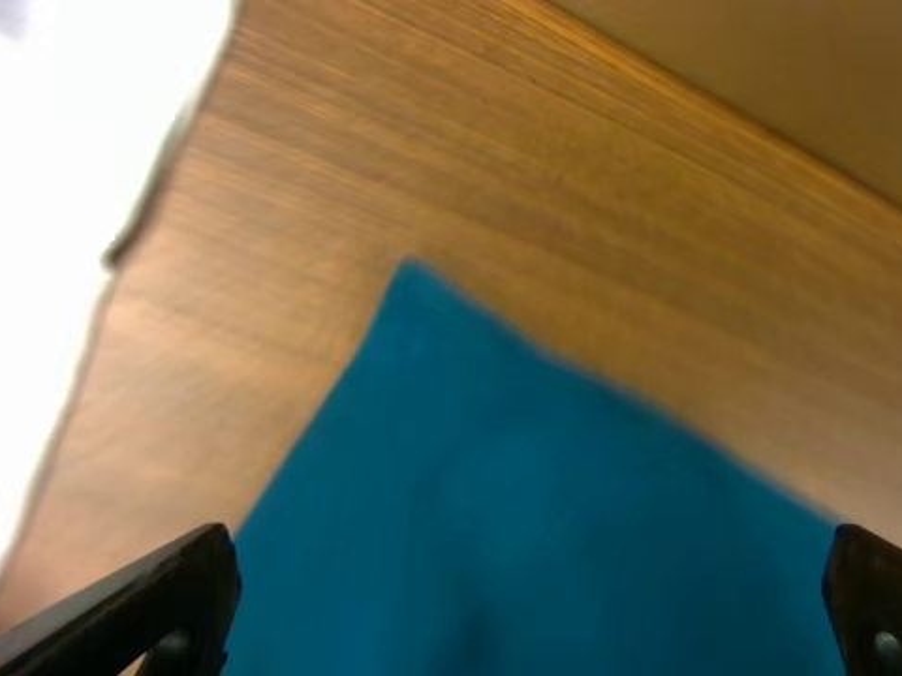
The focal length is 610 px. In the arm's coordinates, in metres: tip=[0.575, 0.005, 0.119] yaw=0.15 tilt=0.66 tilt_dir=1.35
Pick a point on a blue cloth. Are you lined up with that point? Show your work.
Blue cloth: pixel (500, 528)
Spot straight below the gripper: (433, 487)
Gap right in the image ≈ 0.025 m
Gap up in the image ≈ -0.015 m
Image right, in the arm's axes = (cos(yaw), sin(yaw)) = (cos(0.15), sin(0.15)) = (0.989, 0.149)
Image up, in the arm's axes = (-sin(yaw), cos(yaw)) = (-0.149, 0.989)
Move = gap right × image right + gap up × image up = 0.025 × (0.989, 0.149) + (-0.015) × (-0.149, 0.989) = (0.027, -0.011) m
Target = tip + move = (0.575, 0.005) + (0.027, -0.011) = (0.602, -0.006) m
Length of the move = √(0.027² + (-0.011)²) = 0.029 m
Lined up (within 0.02 m)? 0.029 ≥ 0.02, so no
